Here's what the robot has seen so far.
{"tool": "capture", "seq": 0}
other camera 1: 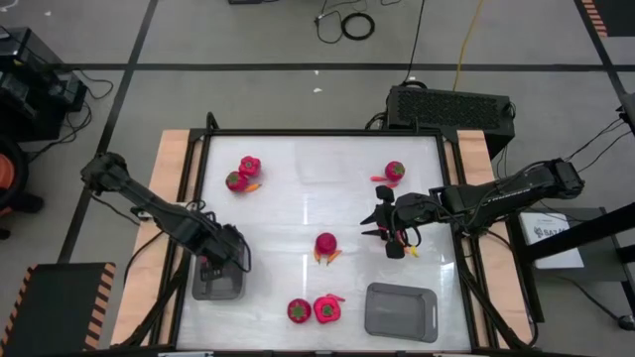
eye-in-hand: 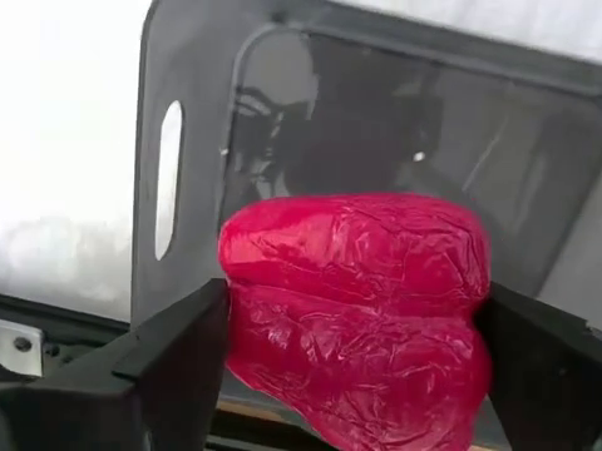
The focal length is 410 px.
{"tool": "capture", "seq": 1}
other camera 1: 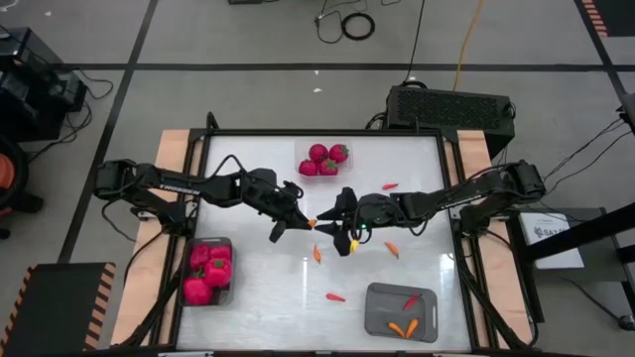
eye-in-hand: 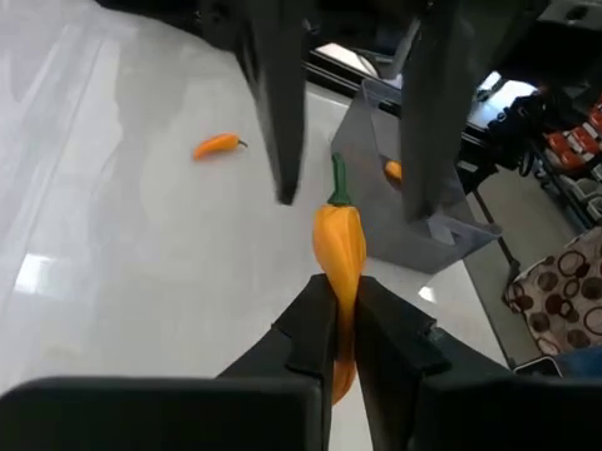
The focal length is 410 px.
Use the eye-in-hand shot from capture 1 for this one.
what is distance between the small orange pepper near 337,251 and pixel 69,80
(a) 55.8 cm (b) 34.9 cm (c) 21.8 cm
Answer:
(b) 34.9 cm
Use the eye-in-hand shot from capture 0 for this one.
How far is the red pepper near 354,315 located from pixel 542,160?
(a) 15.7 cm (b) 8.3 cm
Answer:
(a) 15.7 cm
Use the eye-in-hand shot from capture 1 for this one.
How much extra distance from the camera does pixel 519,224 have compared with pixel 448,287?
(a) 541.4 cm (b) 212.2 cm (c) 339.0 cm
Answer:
(b) 212.2 cm
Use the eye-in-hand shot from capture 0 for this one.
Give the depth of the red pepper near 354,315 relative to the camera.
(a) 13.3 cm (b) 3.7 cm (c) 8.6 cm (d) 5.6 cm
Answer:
(c) 8.6 cm
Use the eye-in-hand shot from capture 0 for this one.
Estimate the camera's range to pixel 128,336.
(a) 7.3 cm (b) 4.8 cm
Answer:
(a) 7.3 cm
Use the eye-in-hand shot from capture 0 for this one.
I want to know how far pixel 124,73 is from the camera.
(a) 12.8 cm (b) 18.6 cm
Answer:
(b) 18.6 cm
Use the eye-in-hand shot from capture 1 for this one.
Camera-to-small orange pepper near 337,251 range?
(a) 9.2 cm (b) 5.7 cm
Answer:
(a) 9.2 cm
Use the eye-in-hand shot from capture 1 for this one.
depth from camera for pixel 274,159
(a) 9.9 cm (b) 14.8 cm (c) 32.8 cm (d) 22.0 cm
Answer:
(a) 9.9 cm
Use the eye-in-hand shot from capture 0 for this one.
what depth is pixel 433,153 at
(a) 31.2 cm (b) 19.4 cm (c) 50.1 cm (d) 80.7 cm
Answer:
(b) 19.4 cm
